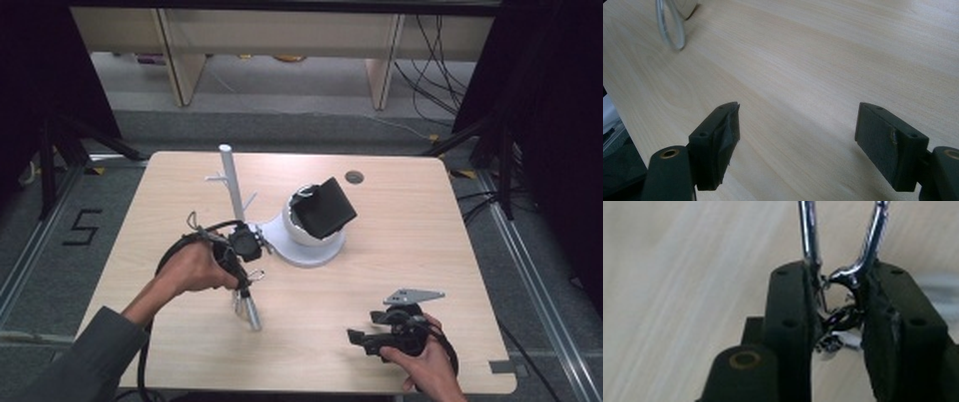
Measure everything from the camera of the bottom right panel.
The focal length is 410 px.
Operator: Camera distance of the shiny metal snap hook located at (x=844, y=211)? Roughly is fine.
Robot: Its depth is about 19 centimetres.
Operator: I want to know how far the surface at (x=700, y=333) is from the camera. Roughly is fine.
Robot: About 21 centimetres.
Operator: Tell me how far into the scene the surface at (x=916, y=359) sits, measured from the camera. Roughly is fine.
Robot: The camera is 7 centimetres from the surface at (x=916, y=359).
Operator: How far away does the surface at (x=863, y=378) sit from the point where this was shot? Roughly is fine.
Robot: 21 centimetres, roughly.
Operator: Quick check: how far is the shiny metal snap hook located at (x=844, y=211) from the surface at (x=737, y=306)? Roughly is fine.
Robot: Best guess: 7 centimetres.
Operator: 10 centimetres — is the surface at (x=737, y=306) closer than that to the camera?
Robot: no
